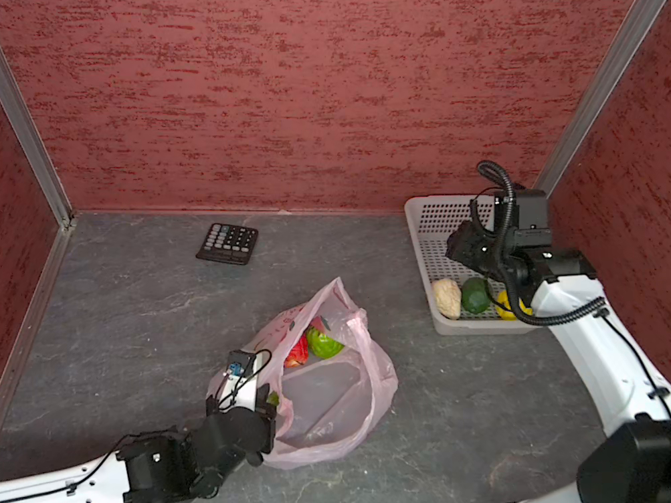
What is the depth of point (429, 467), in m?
0.853
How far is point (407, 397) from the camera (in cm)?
93.0
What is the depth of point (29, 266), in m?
1.109
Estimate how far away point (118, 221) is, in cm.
121.9
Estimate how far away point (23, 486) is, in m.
0.482
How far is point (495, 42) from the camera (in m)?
0.926
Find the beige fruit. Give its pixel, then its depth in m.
(447, 295), 1.009 m
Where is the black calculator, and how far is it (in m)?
(225, 243), 1.153 m
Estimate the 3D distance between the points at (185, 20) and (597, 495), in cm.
92.5
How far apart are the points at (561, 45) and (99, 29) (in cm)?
88.5
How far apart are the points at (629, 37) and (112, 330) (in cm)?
116.1
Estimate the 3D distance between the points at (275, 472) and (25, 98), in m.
0.904
